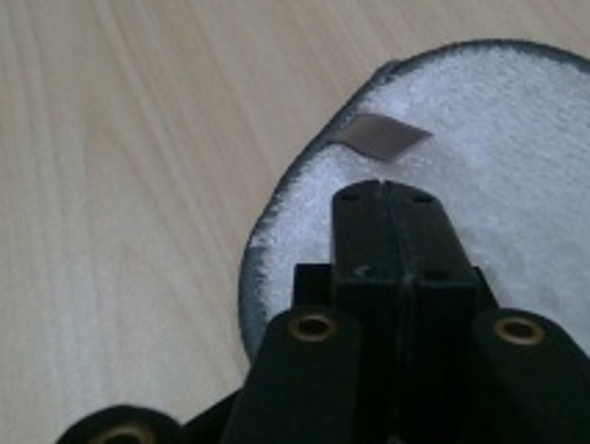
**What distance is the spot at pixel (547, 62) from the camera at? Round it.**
15 centimetres

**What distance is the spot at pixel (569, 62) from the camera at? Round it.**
15 centimetres

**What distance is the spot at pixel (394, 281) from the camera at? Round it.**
8 centimetres

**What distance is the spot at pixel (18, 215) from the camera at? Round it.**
15 centimetres

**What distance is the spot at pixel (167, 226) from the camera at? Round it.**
14 centimetres

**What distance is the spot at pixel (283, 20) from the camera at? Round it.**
17 centimetres

